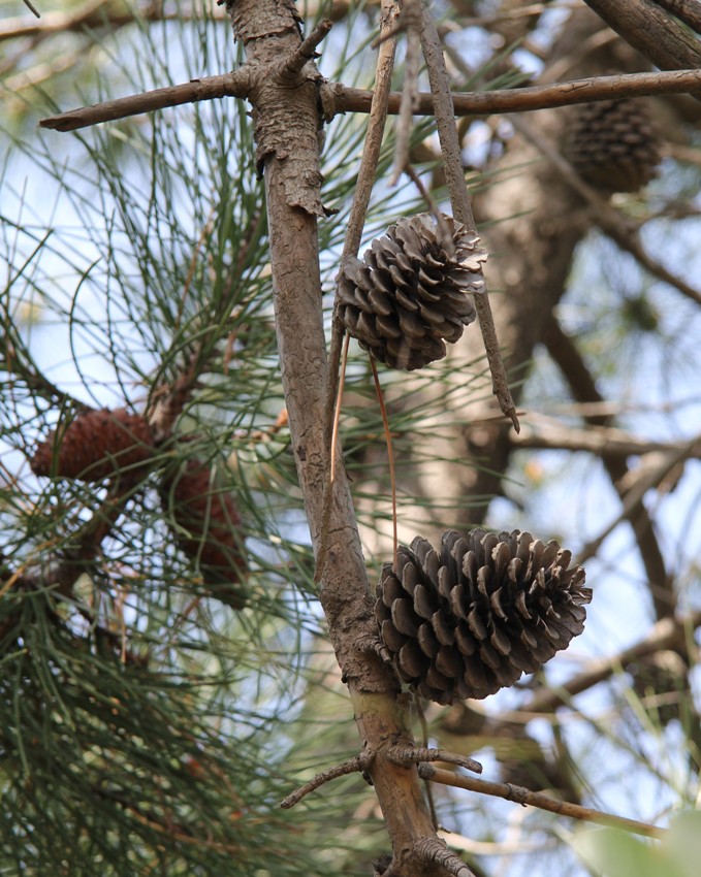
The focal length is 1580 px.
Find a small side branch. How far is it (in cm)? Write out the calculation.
Pixel: (538, 802)
Endpoints: (418, 769), (662, 835)
Size in the image = √((662 - 418)² + (835 - 769)²) = 253 px
Real size ≈ 9.3 cm
Distance = focal length × real size / size in the image = 1580 × 9.3 / 253 = 58.1 cm
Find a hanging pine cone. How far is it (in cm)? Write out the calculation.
Pixel: (478, 612)
Endpoints: (381, 635), (581, 585)
Size in the image = √((581 - 381)² + (635 - 585)²) = 206 px
Real size ≈ 8.5 cm
Distance = focal length × real size / size in the image = 1580 × 8.5 / 206 = 65.2 cm
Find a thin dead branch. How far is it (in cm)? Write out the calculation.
Pixel: (461, 202)
Endpoints: (424, 7), (517, 431)
Size in the image = √((517 - 424)² + (431 - 7)²) = 434 px
Real size ≈ 16.3 cm
Distance = focal length × real size / size in the image = 1580 × 16.3 / 434 = 59.3 cm
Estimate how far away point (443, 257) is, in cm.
63.4
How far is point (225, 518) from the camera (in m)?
0.95
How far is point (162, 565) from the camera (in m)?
0.98
